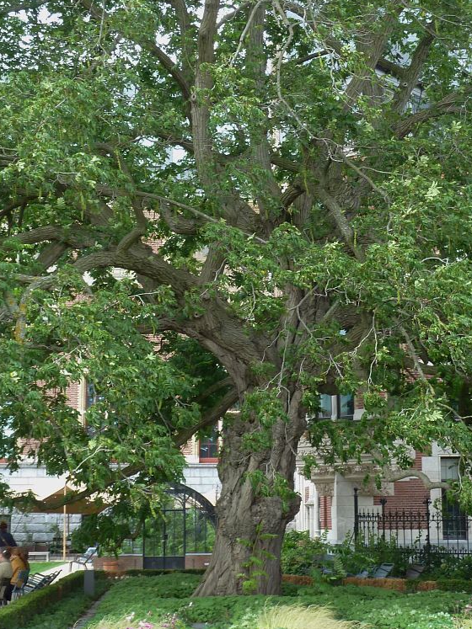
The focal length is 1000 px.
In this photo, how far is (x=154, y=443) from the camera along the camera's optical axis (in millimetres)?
13539

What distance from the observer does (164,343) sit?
22613 mm

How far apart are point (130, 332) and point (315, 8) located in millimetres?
5883

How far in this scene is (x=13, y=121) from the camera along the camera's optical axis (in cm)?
1352

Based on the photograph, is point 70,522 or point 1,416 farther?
point 70,522

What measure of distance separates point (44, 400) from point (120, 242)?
346cm

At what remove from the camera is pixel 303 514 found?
4331cm

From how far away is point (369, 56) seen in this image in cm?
1826

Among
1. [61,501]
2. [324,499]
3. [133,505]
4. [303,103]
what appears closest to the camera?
[133,505]

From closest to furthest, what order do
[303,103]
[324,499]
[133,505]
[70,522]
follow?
[133,505], [303,103], [324,499], [70,522]

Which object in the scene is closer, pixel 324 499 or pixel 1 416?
pixel 1 416

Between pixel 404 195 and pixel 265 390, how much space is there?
3625 millimetres

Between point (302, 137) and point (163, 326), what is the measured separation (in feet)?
13.3

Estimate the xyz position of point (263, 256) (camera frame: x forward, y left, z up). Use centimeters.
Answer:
(1495, -41, 87)

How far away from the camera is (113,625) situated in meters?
12.0

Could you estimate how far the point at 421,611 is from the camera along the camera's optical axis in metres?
13.4

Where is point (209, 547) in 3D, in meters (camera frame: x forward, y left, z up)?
(30.70, 0.81, -7.14)

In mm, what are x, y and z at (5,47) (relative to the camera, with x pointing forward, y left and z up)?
(18180, 4201, 4871)

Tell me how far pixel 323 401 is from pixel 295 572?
395 inches

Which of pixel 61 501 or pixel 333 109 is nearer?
pixel 333 109

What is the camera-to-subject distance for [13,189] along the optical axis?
1504 centimetres

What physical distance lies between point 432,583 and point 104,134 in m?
12.0

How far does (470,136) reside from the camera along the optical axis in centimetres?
1625
